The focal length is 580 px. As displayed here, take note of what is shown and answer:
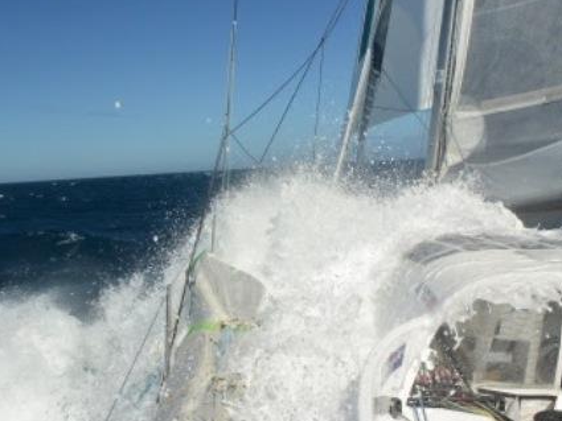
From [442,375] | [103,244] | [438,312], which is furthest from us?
[103,244]

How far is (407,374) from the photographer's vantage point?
3297 millimetres

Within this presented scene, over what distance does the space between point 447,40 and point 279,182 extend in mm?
6198

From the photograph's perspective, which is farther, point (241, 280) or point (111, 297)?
point (111, 297)

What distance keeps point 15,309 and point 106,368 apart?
4.78 m

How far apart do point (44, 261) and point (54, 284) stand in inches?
131

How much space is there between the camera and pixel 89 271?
1541 centimetres

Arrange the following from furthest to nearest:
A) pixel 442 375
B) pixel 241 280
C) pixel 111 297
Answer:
pixel 111 297
pixel 241 280
pixel 442 375

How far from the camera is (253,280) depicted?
5482 millimetres

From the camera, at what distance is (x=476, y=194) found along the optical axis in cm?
604

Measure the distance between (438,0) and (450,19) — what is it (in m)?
1.24

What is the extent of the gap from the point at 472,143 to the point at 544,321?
3.16 meters

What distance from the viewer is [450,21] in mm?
6021

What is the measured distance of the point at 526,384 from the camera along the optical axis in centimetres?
360

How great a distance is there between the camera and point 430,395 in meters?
3.66

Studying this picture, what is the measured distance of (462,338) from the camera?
348 cm

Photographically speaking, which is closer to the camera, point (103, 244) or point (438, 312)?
point (438, 312)

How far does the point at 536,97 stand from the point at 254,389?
407cm

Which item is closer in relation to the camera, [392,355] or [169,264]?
[392,355]

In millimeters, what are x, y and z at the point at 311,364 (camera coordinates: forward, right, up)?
(3904, 201, -1044)

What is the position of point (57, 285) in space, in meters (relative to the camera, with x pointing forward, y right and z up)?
(13.75, -5.46, -1.84)

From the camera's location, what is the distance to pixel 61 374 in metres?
7.83

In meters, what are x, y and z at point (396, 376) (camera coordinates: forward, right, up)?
(3.27, 0.64, -0.93)
